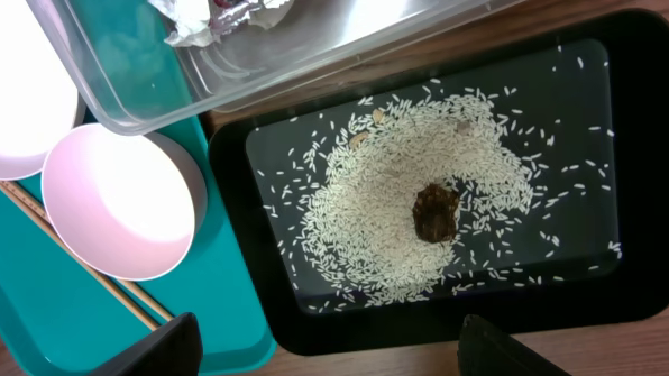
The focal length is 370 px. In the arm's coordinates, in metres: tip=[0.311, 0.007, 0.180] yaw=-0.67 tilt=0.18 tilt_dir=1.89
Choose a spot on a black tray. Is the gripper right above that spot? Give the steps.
Black tray: at (626, 295)
Where the gripper would land: (367, 167)
Error right in the picture ≈ 0.183 m
Error up in the picture ≈ -0.078 m
Picture right, in the arm's axes = (cos(yaw), sin(yaw)) = (cos(-0.67), sin(-0.67)) = (0.784, -0.621)
Picture up, in the arm's axes = (-sin(yaw), cos(yaw)) = (0.621, 0.784)
Move = error right * picture right + error up * picture up = 0.183 * (0.784, -0.621) + (-0.078) * (0.621, 0.784) = (0.095, -0.175) m
Target = tip + move = (0.311, 0.007) + (0.095, -0.175) = (0.406, -0.168) m
Distance to move = sqrt(0.095^2 + (-0.175)^2) = 0.199 m
Lined up (within 0.02 m)? 0.199 >= 0.02, so no
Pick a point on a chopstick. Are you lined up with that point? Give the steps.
Chopstick: at (23, 200)
Where the gripper would land: (367, 167)
Error right in the picture ≈ -0.307 m
Error up in the picture ≈ -0.043 m
Picture right, in the arm's axes = (cos(yaw), sin(yaw)) = (cos(-0.67), sin(-0.67)) = (0.784, -0.621)
Picture up, in the arm's axes = (-sin(yaw), cos(yaw)) = (0.621, 0.784)
Move = error right * picture right + error up * picture up = -0.307 * (0.784, -0.621) + (-0.043) * (0.621, 0.784) = (-0.267, 0.157) m
Target = tip + move = (0.311, 0.007) + (-0.267, 0.157) = (0.044, 0.164) m
Distance to move = sqrt((-0.267)^2 + 0.157^2) = 0.310 m
Lined up (within 0.02 m)? 0.310 >= 0.02, so no
